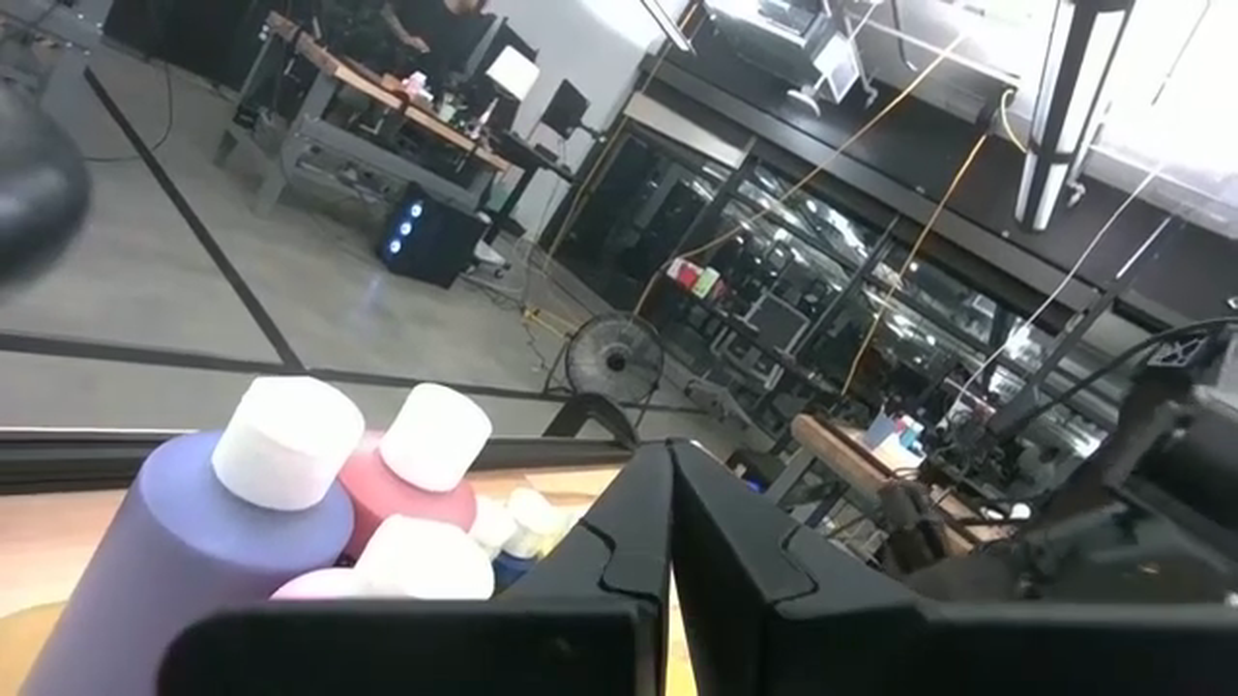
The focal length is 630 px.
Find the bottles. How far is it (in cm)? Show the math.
Pixel: (291, 503)
Edge pixels: (40, 653), (363, 419)
Span in pixels = √((363 - 40)² + (653 - 419)²) = 399 px
Actual span ≈ 9.2 cm
Depth = focal length × actual span / span in pixels = 630 × 9.2 / 399 = 14.5 cm
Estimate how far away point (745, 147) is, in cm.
475.5
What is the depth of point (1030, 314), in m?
3.881
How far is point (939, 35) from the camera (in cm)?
367.9
